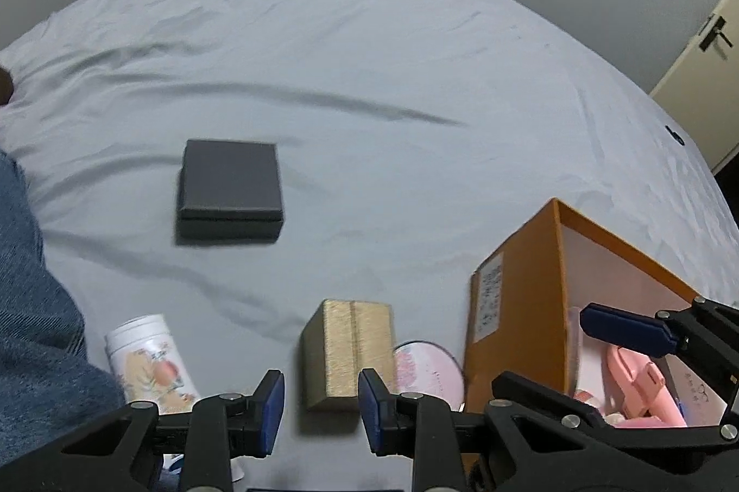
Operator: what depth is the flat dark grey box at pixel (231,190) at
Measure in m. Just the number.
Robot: 0.241
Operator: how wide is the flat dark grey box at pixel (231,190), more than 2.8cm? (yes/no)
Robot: Yes.
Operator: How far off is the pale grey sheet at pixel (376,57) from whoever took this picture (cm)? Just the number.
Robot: 38.6
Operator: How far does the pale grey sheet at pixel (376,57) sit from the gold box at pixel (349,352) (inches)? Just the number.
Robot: 13.4
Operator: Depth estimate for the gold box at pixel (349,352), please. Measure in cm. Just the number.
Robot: 19.8
